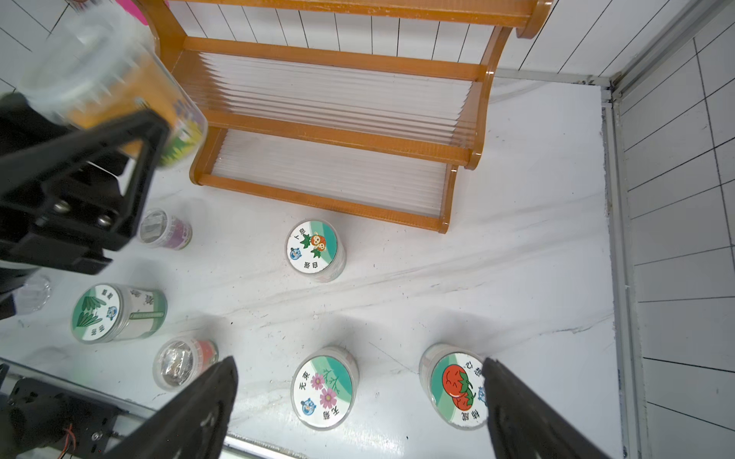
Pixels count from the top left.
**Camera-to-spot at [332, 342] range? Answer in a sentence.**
The spot at [332, 342] appears at a camera distance of 42.3 centimeters.

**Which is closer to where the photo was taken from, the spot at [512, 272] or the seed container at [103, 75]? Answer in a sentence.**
Between the spot at [512, 272] and the seed container at [103, 75], the lens is nearest to the seed container at [103, 75].

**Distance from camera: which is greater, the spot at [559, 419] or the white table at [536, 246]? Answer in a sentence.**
From the camera's viewpoint, the farther of the spot at [559, 419] and the white table at [536, 246] is the white table at [536, 246].

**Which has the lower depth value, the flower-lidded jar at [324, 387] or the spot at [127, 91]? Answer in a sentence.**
Comparing the flower-lidded jar at [324, 387] and the spot at [127, 91], the smaller distance from the camera belongs to the spot at [127, 91].

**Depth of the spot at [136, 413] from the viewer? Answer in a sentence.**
The camera depth at the spot at [136, 413] is 41.8 centimeters.

